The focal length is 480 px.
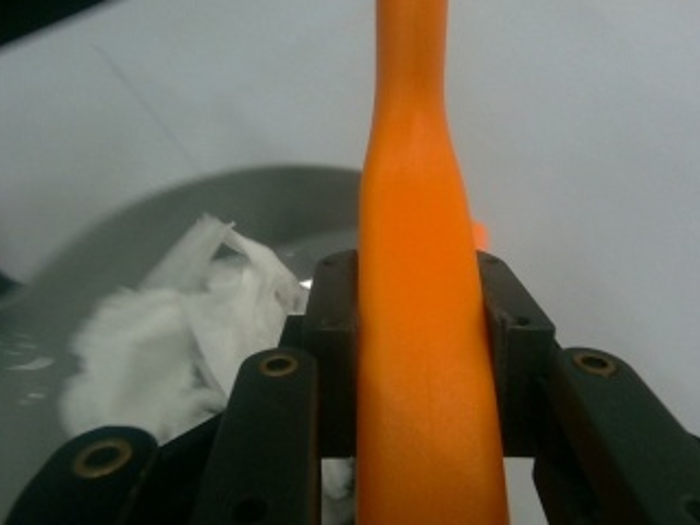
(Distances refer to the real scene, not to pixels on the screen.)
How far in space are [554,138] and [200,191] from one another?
15.7cm

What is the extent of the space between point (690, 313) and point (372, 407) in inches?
5.62

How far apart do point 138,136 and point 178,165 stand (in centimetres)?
3.5

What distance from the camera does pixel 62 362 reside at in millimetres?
181

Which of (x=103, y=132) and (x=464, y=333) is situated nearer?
(x=464, y=333)

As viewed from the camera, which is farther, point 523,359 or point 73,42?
point 73,42

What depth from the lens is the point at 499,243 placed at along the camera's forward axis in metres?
0.18

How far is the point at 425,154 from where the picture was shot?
4.36 inches

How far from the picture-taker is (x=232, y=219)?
0.20 m

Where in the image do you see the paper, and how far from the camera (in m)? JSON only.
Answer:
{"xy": [173, 329], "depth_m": 0.164}

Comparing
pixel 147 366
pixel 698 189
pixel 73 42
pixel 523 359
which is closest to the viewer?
pixel 523 359

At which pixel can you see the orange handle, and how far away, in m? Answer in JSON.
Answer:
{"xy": [423, 329], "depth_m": 0.081}

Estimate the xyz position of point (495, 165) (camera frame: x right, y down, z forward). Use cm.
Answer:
(6.4, -4.3, 20.6)

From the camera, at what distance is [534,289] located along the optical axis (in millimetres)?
172

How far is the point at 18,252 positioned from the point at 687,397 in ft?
0.88

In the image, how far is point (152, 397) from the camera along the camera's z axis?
153mm

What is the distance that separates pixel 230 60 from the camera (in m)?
0.28

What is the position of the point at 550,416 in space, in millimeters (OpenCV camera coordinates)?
(31, 24, 72)

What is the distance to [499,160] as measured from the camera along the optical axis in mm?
207
